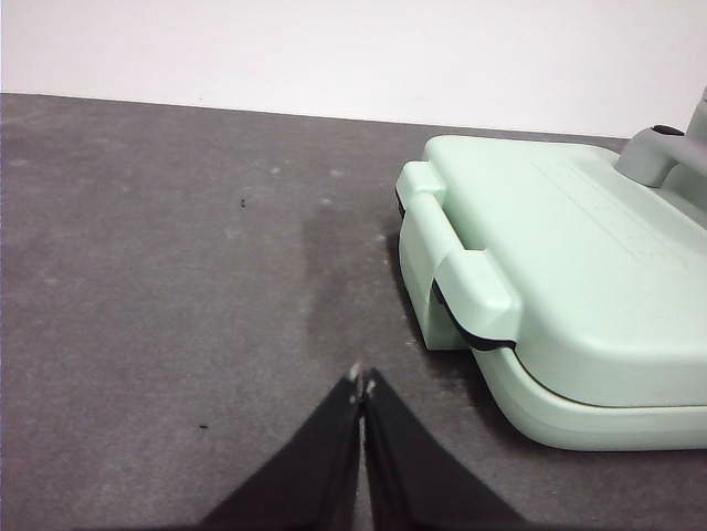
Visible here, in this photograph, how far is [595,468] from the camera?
0.26 metres

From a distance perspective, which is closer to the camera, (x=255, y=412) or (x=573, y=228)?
(x=255, y=412)

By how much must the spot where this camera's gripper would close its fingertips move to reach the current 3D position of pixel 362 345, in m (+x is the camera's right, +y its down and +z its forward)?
(0.000, 0.020, 0.189)

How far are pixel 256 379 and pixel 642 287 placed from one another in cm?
20.3

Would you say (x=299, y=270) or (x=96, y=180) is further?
(x=96, y=180)

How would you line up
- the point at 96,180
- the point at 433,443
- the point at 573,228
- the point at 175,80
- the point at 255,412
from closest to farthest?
the point at 433,443, the point at 255,412, the point at 573,228, the point at 96,180, the point at 175,80

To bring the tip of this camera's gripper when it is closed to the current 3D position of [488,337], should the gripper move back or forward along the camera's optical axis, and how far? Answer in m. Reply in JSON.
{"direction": "forward", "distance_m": 0.113}

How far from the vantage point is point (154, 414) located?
254 mm

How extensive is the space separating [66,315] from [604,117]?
749 millimetres

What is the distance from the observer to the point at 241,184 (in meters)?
0.49

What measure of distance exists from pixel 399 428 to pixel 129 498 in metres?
0.18

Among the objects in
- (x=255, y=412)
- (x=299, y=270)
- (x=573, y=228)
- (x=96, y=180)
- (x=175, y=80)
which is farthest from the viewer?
(x=175, y=80)

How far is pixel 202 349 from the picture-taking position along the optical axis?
295 mm

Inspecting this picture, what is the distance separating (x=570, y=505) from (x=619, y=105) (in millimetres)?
682

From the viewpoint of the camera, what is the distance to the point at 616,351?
205 millimetres

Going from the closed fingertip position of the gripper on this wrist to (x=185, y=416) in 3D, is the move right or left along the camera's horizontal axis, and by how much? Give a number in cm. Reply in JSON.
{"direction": "left", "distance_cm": 9.0}

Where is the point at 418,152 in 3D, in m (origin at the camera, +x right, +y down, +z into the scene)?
(0.069, -0.141, 0.620)

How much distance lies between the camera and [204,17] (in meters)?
0.61

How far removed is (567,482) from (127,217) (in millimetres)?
364

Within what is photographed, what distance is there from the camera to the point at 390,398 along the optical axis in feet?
0.34

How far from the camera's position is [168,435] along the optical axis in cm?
24.5

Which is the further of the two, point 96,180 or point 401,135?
point 401,135

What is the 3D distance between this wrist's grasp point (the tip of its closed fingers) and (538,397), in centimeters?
13.1

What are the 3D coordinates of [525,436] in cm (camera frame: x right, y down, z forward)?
(8.0, 8.3, 24.7)

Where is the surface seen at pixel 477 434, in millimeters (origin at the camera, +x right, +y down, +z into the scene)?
(61, 88, 265)

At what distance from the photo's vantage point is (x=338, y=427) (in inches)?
3.58

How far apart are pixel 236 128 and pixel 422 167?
0.34 meters
